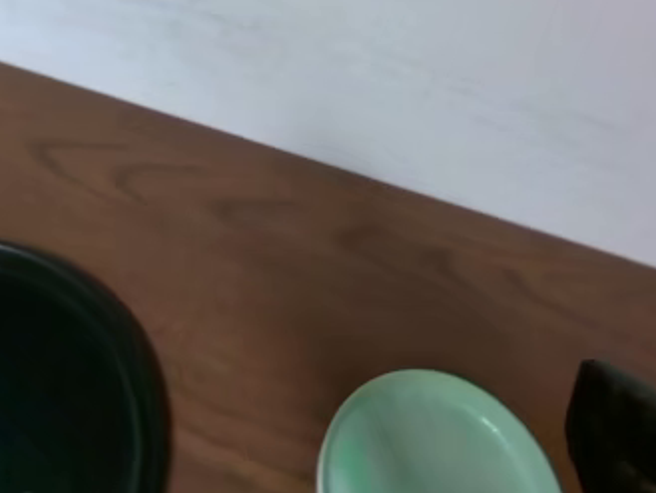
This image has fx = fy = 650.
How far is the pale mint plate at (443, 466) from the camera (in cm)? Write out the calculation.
Actual span ≈ 17.8 cm
Edge pixels: (320, 455), (545, 455)
Apparent span = 545 − 320 = 225 px
Depth = focal length × actual span ÷ apparent span = 650 × 17.8 ÷ 225 = 51.4 cm
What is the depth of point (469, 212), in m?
0.696
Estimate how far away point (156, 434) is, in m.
0.486
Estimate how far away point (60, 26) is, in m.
0.679
